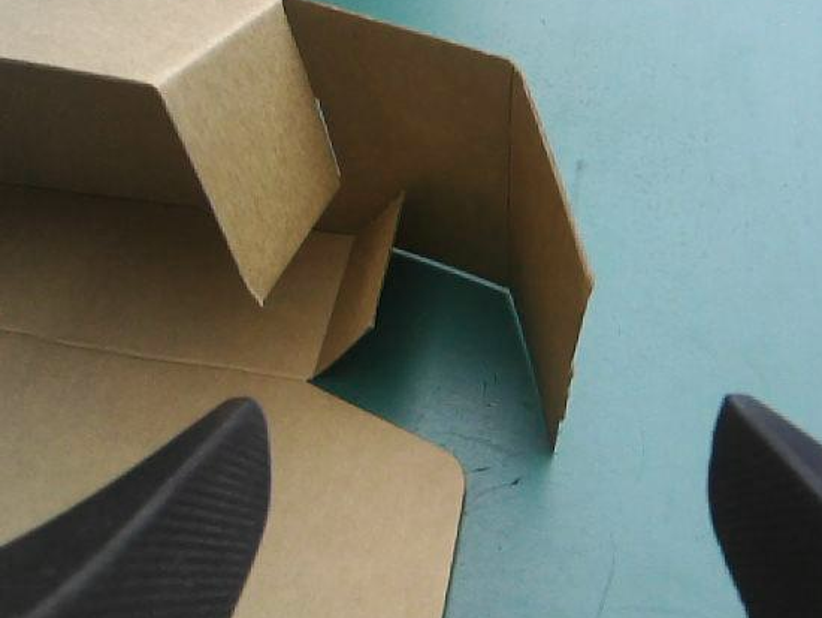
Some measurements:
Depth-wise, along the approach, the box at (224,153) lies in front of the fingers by 0.193 m.
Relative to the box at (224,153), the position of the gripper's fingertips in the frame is lower.
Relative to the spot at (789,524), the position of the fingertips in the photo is higher.
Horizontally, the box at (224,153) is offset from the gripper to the left.
